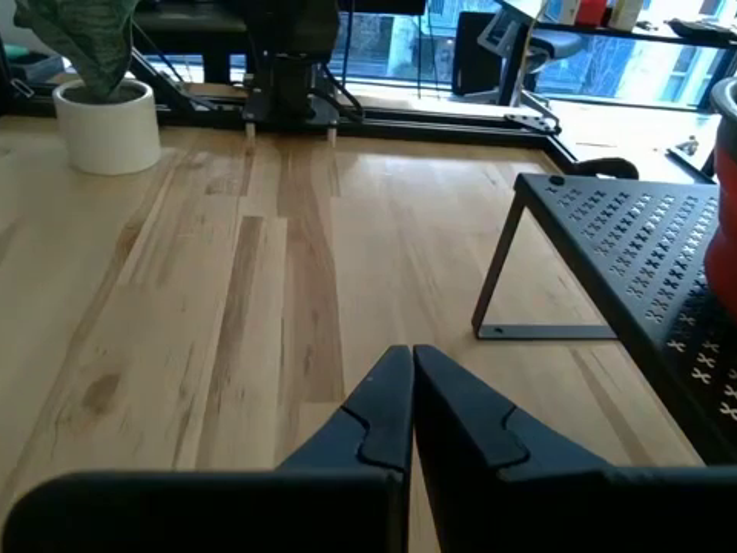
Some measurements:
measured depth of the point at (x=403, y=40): 3325 mm
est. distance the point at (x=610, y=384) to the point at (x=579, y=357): 30 mm
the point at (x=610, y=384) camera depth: 362 mm
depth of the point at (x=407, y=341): 377 mm
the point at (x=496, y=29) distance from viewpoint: 3082 mm
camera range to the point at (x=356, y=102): 717 mm
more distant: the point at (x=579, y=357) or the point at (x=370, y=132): the point at (x=370, y=132)
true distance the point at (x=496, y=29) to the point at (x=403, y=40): 619 mm
